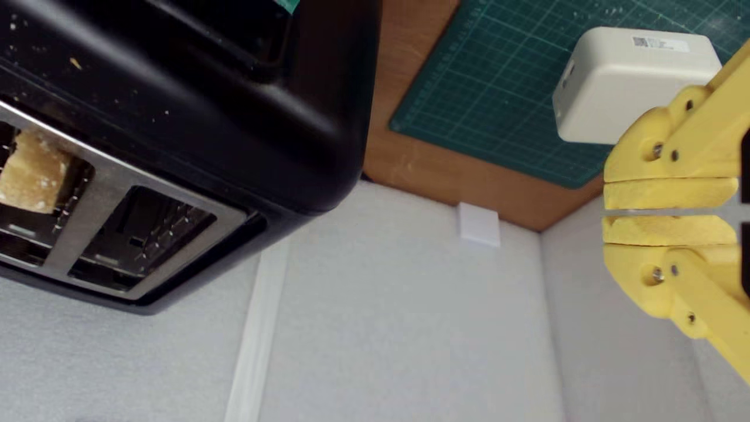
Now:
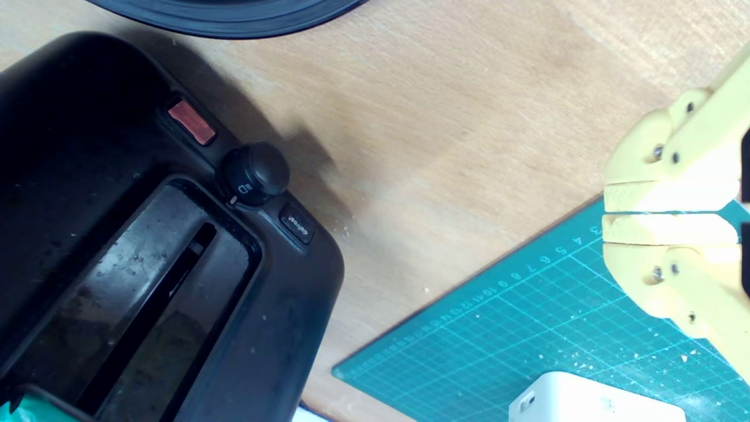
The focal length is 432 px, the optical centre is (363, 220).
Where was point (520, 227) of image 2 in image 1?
out of view
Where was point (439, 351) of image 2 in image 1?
[483, 52]
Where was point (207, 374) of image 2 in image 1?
out of view
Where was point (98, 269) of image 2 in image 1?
out of view
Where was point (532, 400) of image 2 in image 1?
[573, 69]
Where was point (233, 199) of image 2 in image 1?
out of view
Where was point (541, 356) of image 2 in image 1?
[575, 14]
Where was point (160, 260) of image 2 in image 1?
out of view
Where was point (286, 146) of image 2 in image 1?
out of view
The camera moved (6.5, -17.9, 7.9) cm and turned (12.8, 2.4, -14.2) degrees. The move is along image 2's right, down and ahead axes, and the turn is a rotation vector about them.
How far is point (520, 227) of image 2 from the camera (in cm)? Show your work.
Match in image 1: out of view, so can't triangulate
Depth ~ 32.8 cm
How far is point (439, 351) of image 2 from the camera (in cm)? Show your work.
Match in image 1: (483, 52)
Lens distortion: small
Corrected for the turn = (483, 52) rotated by (-12.8, -2.4, 14.2) degrees = (482, 186)
Parallax in y = 186 - 351 = -165 px
Pixels from centre = 186 - 220 = -34 px
Depth = (focal length * move down - pixels from centre * move ahead) / parallax = (432 * (-17.9) - (-34) * 7.9) / (-165) = (-7732.8 - (-268.6)) / (-165) = -7464.2 / (-165) = 45.2 cm
